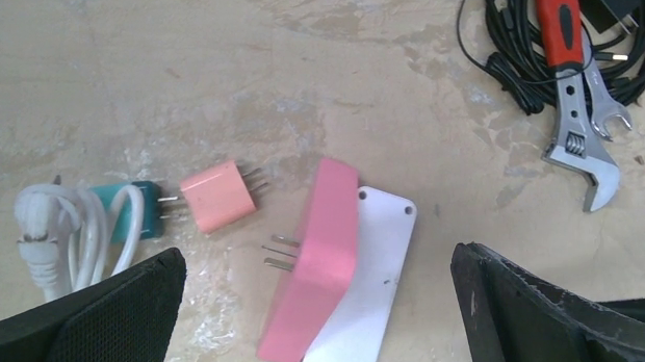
<question>Is the salmon plug near <218, 197> less than 0.87 inches in width? (yes/no)</question>
<answer>No</answer>
<question>If the robot picked up the white power strip near <360, 309>, which way would it have to carry it in the image to reach the salmon plug near <218, 197>, down or up?</question>
<answer>Up</answer>
<question>As seen in the frame, should the salmon plug near <218, 197> be carried up or down to reach the pink wedge block near <314, 261>?</question>
<answer>Down</answer>
<question>With the white power strip near <360, 309> as the reference, is the salmon plug near <218, 197> to its left or right in the image?</question>
<answer>Left</answer>
